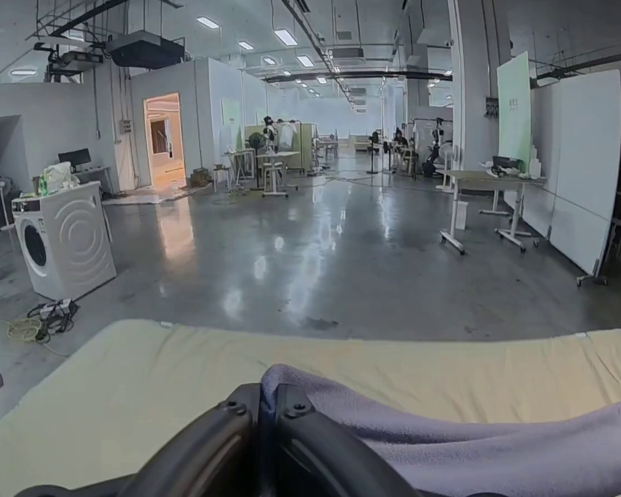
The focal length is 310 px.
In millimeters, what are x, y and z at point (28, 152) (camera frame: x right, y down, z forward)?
(-5513, -1950, 4334)

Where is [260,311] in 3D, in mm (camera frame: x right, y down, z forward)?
(-317, 403, 1957)

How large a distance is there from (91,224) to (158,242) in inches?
48.23

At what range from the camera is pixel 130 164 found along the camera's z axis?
21.317 ft

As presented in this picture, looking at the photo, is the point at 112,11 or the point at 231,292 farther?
the point at 112,11

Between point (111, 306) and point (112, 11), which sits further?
point (112, 11)

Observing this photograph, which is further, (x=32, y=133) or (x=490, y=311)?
(x=32, y=133)

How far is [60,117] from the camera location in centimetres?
499.4

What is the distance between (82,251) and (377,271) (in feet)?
7.676

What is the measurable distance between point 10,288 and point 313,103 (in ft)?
21.838

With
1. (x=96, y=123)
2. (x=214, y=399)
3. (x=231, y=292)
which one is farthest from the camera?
(x=96, y=123)

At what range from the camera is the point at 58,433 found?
48.6 cm

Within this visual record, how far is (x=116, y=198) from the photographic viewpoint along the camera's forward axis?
596.0 cm

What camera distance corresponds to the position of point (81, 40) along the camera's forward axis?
434.4 centimetres

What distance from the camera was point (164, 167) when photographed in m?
6.869

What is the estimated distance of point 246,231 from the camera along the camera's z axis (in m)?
3.560

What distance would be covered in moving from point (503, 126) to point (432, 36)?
11.351ft

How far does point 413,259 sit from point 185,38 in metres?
6.857

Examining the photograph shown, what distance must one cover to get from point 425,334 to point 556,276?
164.4 cm

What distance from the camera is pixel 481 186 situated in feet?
9.013

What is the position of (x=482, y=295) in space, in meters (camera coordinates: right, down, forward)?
(1.250, 0.330, 2.067)

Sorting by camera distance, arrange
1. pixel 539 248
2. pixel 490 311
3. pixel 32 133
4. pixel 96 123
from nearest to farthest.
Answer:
1. pixel 490 311
2. pixel 539 248
3. pixel 32 133
4. pixel 96 123

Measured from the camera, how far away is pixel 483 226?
3613mm
